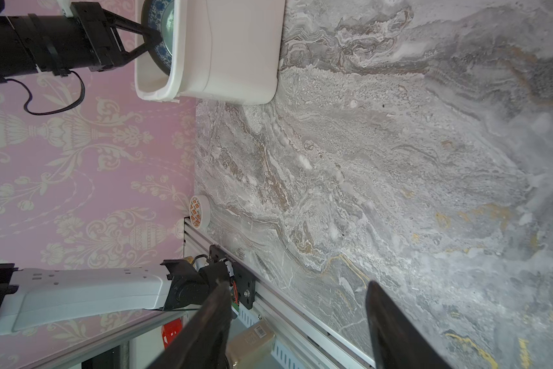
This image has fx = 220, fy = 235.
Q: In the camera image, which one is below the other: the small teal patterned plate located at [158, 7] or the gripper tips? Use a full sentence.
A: In the camera image, the gripper tips are below the small teal patterned plate located at [158, 7].
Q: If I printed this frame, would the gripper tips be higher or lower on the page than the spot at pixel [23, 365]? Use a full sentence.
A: In the frame, the gripper tips appear higher than the spot at pixel [23, 365].
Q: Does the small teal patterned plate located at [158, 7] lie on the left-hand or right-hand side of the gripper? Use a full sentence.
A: To line up with the small teal patterned plate located at [158, 7], the gripper must shift left.
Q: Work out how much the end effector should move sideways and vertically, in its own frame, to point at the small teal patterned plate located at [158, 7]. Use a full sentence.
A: Aligning the claw with the small teal patterned plate located at [158, 7] in the gripper's own frame takes 21.9 centimeters left and 14.9 centimeters up.
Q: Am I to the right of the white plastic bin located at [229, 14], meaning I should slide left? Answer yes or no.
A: yes
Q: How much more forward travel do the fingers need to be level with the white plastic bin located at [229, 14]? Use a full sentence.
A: The axial distance from the jaws to the white plastic bin located at [229, 14] is 30.0 centimeters.
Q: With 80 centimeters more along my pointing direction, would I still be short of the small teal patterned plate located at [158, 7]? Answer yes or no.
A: no
